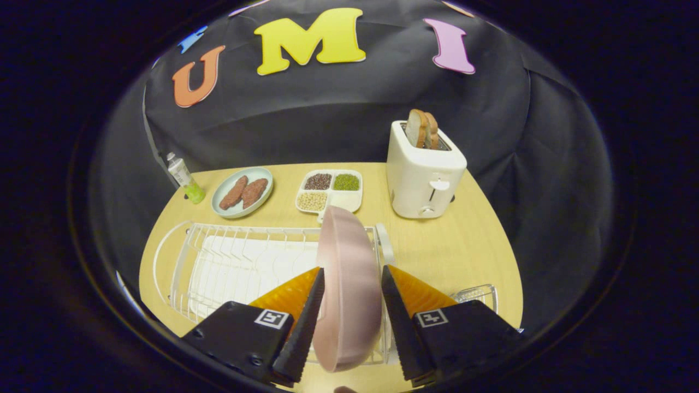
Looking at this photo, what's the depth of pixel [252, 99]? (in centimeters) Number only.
41.4
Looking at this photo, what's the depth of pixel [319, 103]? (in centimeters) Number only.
46.6
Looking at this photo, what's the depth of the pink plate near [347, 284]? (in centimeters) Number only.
10.3
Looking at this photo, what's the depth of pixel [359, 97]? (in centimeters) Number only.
45.5
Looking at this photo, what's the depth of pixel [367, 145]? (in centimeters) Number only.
59.5
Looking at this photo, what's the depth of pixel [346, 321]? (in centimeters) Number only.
8.2
